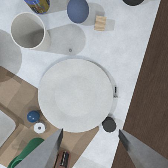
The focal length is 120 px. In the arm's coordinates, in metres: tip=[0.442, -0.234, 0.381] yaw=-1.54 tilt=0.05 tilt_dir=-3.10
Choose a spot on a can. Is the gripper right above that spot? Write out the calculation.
Can: pixel (61, 166)
Spot straight below the gripper: (85, 91)
Gap right in the picture ≈ -0.071 m
Gap up in the picture ≈ -0.229 m
Picture right, in the arm's axes = (cos(yaw), sin(yaw)) = (cos(-1.54), sin(-1.54)) = (0.031, -1.000)
Picture up, in the arm's axes = (-sin(yaw), cos(yaw)) = (1.000, 0.031)
Move = gap right × picture right + gap up × picture up = -0.071 × (0.031, -1.000) + (-0.229) × (1.000, 0.031) = (-0.231, 0.064) m
New position = tip + move = (0.442, -0.234) + (-0.231, 0.064) = (0.211, -0.170) m
Length of the move = √((-0.231)² + 0.064²) = 0.240 m
Lined up (within 0.02 m)? 0.240 ≥ 0.02, so no
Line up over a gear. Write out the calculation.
Gear: pixel (38, 128)
Spot straight below the gripper: (85, 91)
Gap right in the picture ≈ -0.166 m
Gap up in the picture ≈ -0.139 m
Picture right, in the arm's axes = (cos(yaw), sin(yaw)) = (cos(-1.54), sin(-1.54)) = (0.031, -1.000)
Picture up, in the arm's axes = (-sin(yaw), cos(yaw)) = (1.000, 0.031)
Move = gap right × picture right + gap up × picture up = -0.166 × (0.031, -1.000) + (-0.139) × (1.000, 0.031) = (-0.144, 0.162) m
New position = tip + move = (0.442, -0.234) + (-0.144, 0.162) = (0.298, -0.072) m
Length of the move = √((-0.144)² + 0.162²) = 0.217 m
Already lined up (within 0.02 m)? 0.217 ≥ 0.02, so no
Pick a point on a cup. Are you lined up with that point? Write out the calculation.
Cup: pixel (30, 32)
Spot straight below the gripper: (85, 91)
Gap right in the picture ≈ -0.175 m
Gap up in the picture ≈ 0.185 m
Picture right, in the arm's axes = (cos(yaw), sin(yaw)) = (cos(-1.54), sin(-1.54)) = (0.031, -1.000)
Picture up, in the arm's axes = (-sin(yaw), cos(yaw)) = (1.000, 0.031)
Move = gap right × picture right + gap up × picture up = -0.175 × (0.031, -1.000) + 0.185 × (1.000, 0.031) = (0.180, 0.181) m
New position = tip + move = (0.442, -0.234) + (0.180, 0.181) = (0.622, -0.053) m
Length of the move = √(0.180² + 0.181²) = 0.255 m
Lined up (within 0.02 m)? 0.255 ≥ 0.02, so no
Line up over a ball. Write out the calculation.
Ball: pixel (33, 116)
Spot straight below the gripper: (85, 91)
Gap right in the picture ≈ -0.173 m
Gap up in the picture ≈ -0.083 m
Picture right, in the arm's axes = (cos(yaw), sin(yaw)) = (cos(-1.54), sin(-1.54)) = (0.031, -1.000)
Picture up, in the arm's axes = (-sin(yaw), cos(yaw)) = (1.000, 0.031)
Move = gap right × picture right + gap up × picture up = -0.173 × (0.031, -1.000) + (-0.083) × (1.000, 0.031) = (-0.088, 0.170) m
New position = tip + move = (0.442, -0.234) + (-0.088, 0.170) = (0.354, -0.064) m
Length of the move = √((-0.088)² + 0.170²) = 0.191 m
Already lined up (within 0.02 m)? 0.191 ≥ 0.02, so no
